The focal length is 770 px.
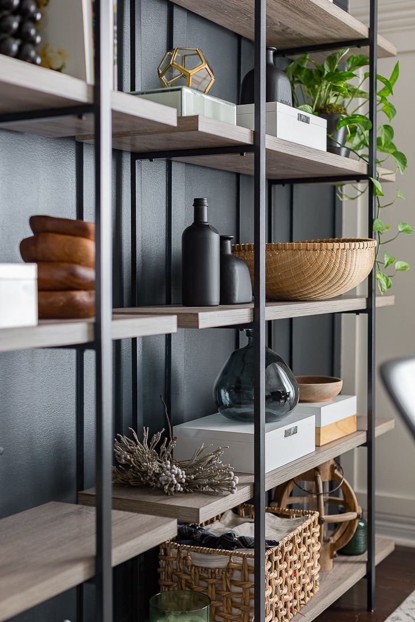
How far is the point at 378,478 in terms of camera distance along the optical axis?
324 cm

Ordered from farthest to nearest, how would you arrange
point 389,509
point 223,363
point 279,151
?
1. point 389,509
2. point 223,363
3. point 279,151

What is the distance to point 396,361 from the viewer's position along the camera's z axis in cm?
104

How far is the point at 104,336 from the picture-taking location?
124cm

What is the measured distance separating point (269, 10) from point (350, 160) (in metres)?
0.51

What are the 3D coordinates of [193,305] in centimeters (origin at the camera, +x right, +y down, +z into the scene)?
(-3, -1, 180)

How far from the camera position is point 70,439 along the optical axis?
1.76 m

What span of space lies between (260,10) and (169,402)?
1030 millimetres

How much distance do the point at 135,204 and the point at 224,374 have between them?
525 mm

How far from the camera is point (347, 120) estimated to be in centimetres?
247

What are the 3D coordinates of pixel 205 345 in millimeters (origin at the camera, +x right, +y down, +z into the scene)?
(-6, 102, 2305)

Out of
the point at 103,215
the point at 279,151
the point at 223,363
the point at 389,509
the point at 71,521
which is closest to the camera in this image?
the point at 103,215

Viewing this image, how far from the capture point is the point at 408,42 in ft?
10.1

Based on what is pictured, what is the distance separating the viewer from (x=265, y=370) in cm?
201

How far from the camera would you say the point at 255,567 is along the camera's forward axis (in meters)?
1.84

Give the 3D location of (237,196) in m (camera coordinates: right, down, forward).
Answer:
(0.10, -0.36, 2.46)

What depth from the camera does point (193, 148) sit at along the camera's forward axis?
1.87 m

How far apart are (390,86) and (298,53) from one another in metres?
0.34

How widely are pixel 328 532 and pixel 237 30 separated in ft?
6.27

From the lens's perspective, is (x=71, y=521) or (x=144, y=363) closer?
(x=71, y=521)

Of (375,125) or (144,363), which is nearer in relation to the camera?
(144,363)

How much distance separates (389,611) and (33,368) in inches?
61.7

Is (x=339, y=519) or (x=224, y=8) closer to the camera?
(x=224, y=8)
